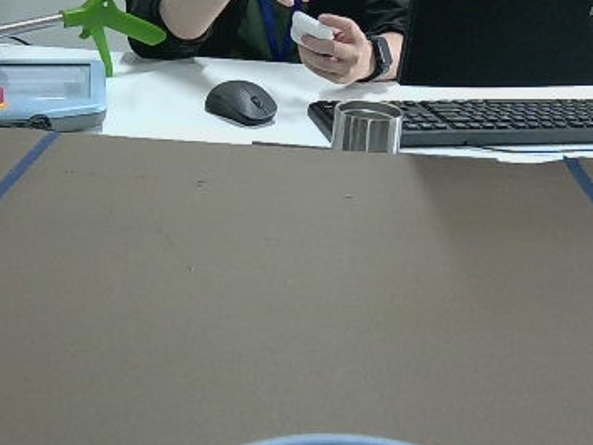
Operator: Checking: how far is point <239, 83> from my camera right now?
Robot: roughly 0.992 metres
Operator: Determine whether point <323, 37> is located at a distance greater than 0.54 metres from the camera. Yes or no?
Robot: yes
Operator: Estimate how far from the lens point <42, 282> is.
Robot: roughly 0.399 metres
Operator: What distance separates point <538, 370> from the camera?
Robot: roughly 0.360 metres
